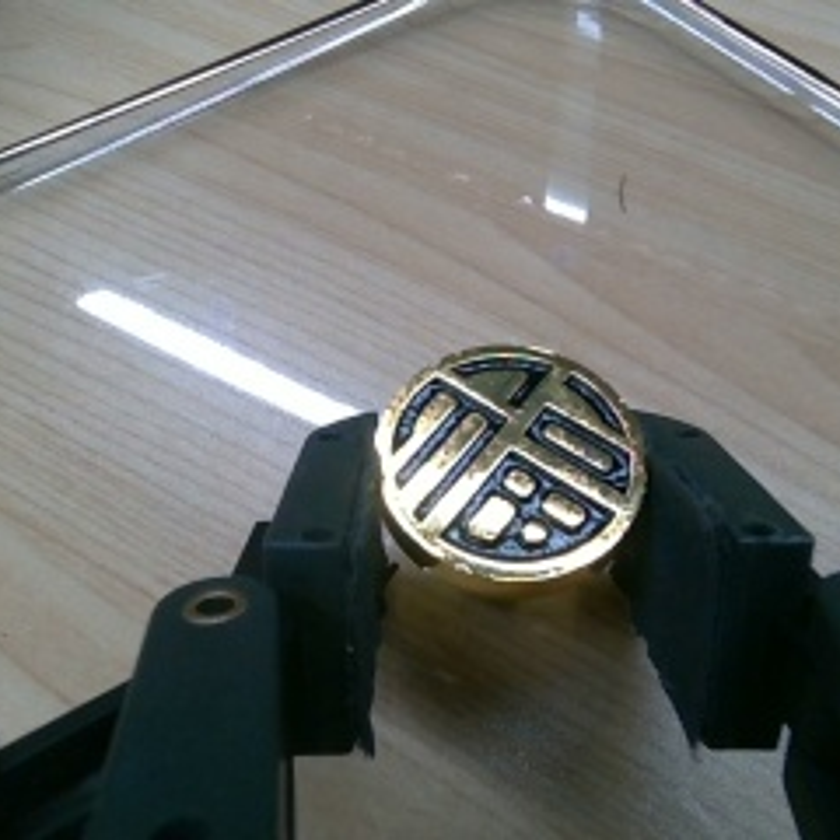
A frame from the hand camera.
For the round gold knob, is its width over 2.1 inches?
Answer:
No
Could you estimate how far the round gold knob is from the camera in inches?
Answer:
3.5
